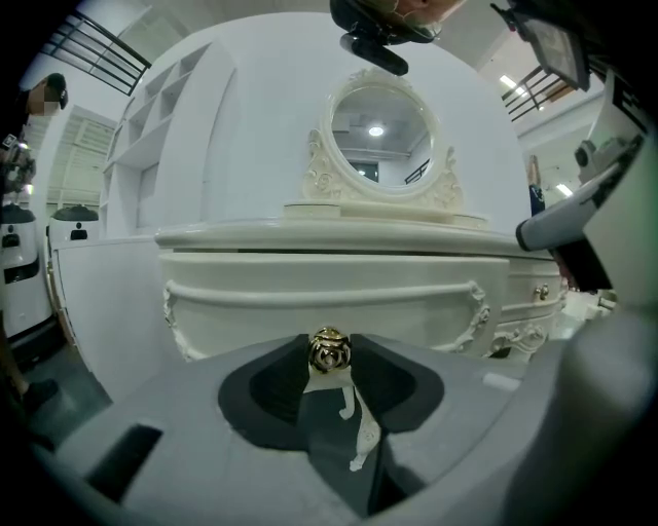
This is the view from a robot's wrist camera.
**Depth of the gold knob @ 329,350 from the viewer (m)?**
Roughly 0.103 m

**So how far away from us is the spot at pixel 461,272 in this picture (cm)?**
Roughly 13.1 cm

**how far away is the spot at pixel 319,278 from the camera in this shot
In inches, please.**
Roughly 4.9 in

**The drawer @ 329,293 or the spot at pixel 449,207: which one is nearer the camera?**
The drawer @ 329,293

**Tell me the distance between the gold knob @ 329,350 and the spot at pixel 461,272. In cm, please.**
Roughly 14.7 cm

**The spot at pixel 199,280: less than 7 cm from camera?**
No

